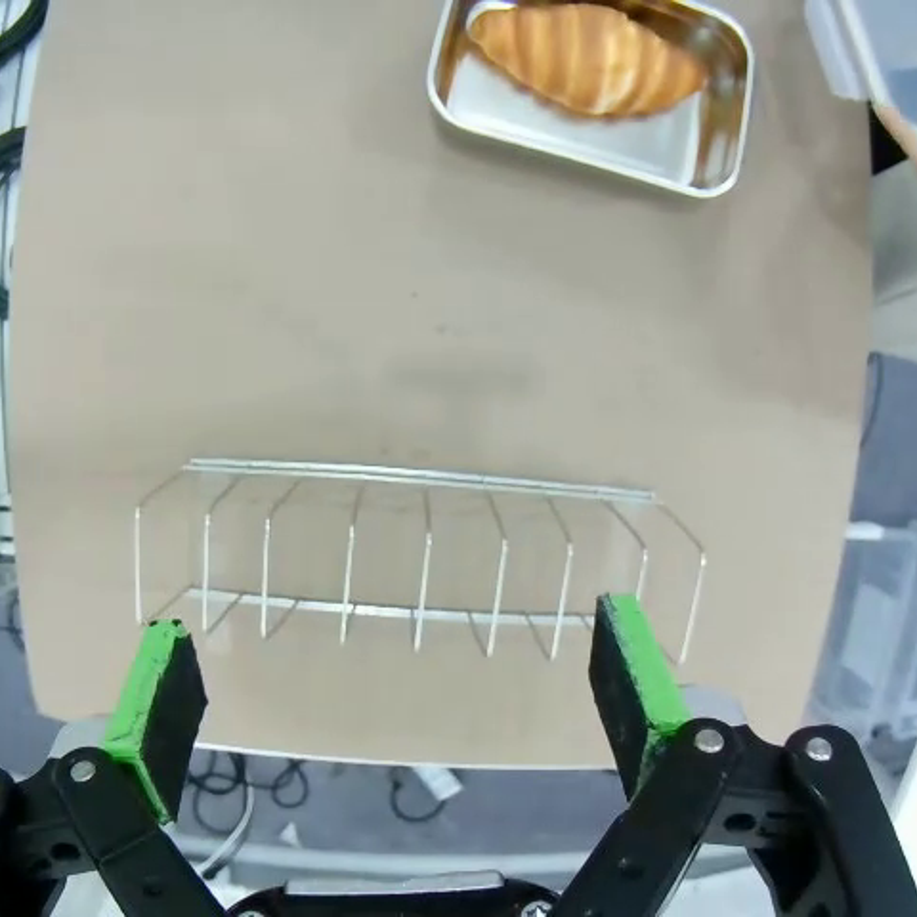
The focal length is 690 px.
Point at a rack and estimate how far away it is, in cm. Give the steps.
Position in the image: (285, 539)
Opposite edges: (411, 648), (425, 471)
Span in pixels = √((425 − 411)² + (648 − 471)²) = 178 px
Physical span ≈ 11.6 cm
Depth = focal length × physical span / span in pixels = 690 × 11.6 / 178 = 45.0 cm
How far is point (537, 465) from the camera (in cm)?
42.5
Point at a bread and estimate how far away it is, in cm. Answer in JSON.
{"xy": [577, 56], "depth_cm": 34.6}
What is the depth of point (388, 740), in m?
0.454
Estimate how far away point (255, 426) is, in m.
0.427
